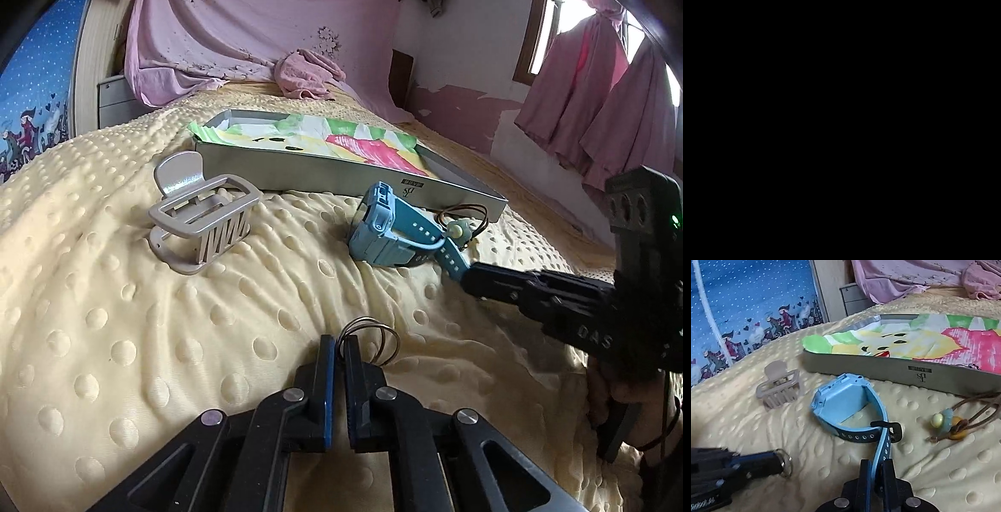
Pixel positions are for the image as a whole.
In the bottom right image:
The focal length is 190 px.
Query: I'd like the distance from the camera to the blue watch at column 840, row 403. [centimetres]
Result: roughly 16.8cm
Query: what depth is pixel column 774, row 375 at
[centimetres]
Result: roughly 24.5cm
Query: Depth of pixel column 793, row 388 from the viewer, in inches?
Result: roughly 8.8in
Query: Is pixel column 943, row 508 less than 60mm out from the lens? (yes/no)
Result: no
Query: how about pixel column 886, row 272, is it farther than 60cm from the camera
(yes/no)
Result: yes
